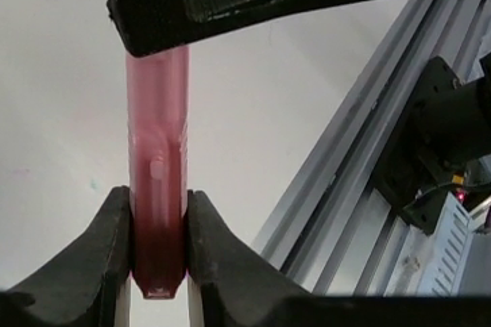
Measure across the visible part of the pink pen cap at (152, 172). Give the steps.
Physical size ≈ 1.3 cm
Endpoints: (130, 172), (185, 172)
Size in the image = 185 - 130 = 55 px
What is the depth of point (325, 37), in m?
0.454
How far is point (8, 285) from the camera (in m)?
0.248
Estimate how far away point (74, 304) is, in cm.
7.1
